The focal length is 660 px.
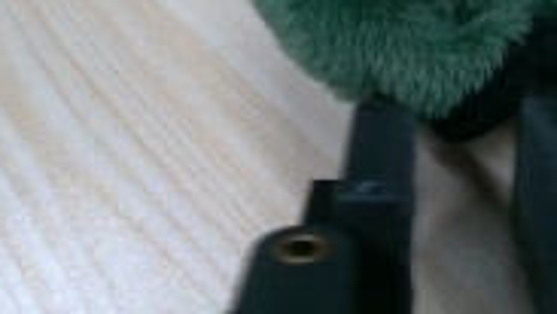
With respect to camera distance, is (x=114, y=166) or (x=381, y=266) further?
(x=114, y=166)

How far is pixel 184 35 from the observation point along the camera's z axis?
14.8 centimetres

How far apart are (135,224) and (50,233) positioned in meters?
0.017

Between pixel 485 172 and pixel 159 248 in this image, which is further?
pixel 159 248

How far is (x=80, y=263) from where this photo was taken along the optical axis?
0.438ft

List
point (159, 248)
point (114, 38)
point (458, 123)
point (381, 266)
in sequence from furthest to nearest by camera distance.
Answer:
point (114, 38), point (159, 248), point (458, 123), point (381, 266)

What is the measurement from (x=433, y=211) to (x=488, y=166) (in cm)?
1.6

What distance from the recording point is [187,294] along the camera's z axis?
125 millimetres

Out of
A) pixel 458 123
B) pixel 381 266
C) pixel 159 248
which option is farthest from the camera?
pixel 159 248

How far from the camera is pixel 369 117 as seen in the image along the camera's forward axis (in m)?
0.088

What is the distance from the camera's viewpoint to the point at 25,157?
5.79 inches

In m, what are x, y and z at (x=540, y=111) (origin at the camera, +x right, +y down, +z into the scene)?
(0.035, -0.006, 0.085)

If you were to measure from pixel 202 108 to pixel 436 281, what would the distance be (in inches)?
2.32

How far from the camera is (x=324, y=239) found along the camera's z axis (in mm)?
71

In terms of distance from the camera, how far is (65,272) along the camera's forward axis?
0.134 m

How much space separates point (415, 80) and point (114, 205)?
2.75 inches

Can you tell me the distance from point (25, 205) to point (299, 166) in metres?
0.056

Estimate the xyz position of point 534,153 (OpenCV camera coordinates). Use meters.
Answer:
(0.033, 0.000, 0.082)

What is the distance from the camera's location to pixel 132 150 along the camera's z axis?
140 mm

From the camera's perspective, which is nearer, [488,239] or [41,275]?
[488,239]

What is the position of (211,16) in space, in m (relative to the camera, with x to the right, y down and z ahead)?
(-0.014, -0.031, 0.148)

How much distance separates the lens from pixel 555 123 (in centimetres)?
8.1

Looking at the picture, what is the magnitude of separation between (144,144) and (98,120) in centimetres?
1.3
